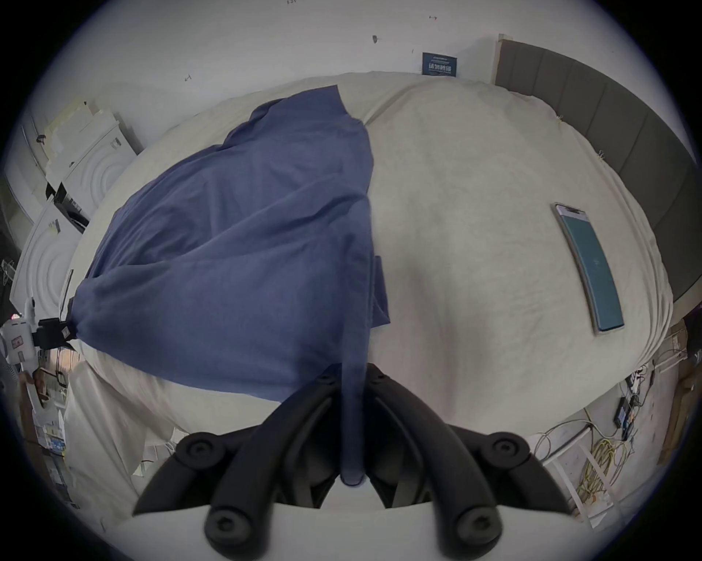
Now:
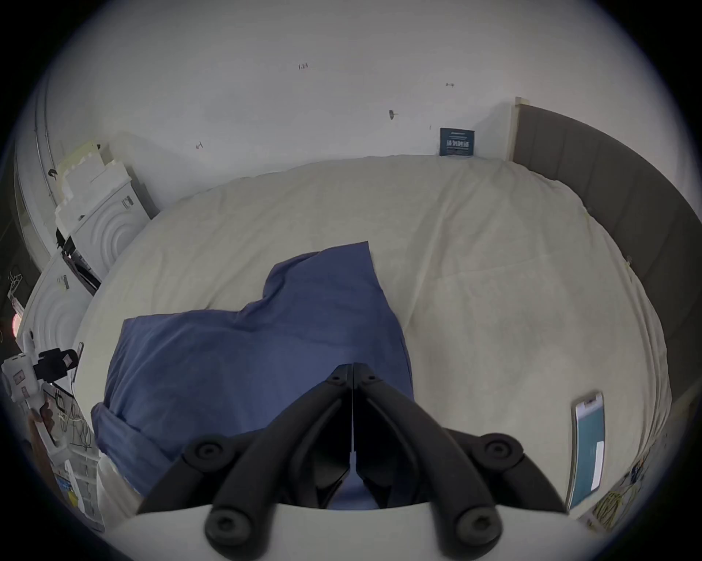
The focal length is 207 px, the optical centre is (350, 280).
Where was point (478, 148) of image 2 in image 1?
[461, 73]
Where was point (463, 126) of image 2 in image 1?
[446, 53]
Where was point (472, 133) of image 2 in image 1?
[454, 59]
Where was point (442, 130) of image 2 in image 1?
[424, 55]
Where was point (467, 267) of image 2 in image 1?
[428, 108]
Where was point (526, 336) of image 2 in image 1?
[485, 143]
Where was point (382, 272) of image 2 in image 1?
[355, 107]
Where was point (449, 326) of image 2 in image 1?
[410, 125]
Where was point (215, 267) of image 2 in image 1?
[209, 138]
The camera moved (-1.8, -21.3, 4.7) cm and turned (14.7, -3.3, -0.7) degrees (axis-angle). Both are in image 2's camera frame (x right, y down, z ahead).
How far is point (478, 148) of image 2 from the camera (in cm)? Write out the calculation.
In image 1: (461, 73)
Lens distortion: too large to triangulate
Estimated depth ~ 74.1 cm
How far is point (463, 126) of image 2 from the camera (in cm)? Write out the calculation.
In image 1: (446, 53)
Lens distortion: too large to triangulate
Estimated depth ~ 68.1 cm
